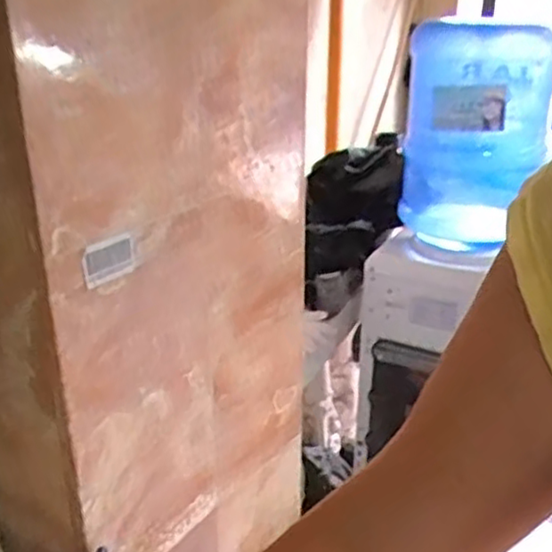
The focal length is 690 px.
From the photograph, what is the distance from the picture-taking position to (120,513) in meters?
0.720

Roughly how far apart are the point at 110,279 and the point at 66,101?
0.537 feet

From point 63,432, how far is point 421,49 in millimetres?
918

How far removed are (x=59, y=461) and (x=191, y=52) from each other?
0.414 meters

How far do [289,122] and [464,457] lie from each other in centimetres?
59.1

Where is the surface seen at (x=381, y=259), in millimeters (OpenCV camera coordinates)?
(203, -32, 1330)

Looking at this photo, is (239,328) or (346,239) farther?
(346,239)

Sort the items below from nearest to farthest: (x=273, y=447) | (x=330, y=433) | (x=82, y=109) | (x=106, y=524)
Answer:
(x=82, y=109), (x=106, y=524), (x=273, y=447), (x=330, y=433)

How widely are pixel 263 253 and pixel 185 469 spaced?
27.1 centimetres

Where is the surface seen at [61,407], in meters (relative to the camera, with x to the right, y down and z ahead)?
(-0.196, 0.120, 0.631)

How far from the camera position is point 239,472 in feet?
2.940

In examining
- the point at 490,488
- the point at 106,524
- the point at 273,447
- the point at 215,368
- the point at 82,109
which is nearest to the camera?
the point at 490,488

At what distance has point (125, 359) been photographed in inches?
26.79

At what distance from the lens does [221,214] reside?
0.760 meters

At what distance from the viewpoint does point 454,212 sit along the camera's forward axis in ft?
4.509

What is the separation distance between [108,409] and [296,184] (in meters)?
0.364

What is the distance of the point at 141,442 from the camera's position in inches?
28.36

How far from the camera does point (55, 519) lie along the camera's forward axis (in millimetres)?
696

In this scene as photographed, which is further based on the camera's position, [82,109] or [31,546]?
[31,546]

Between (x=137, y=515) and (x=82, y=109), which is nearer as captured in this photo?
(x=82, y=109)

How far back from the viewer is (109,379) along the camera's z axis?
667 mm

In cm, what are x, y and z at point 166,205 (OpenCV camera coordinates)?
(-10.7, -6.9, 68.1)

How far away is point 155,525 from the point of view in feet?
2.535
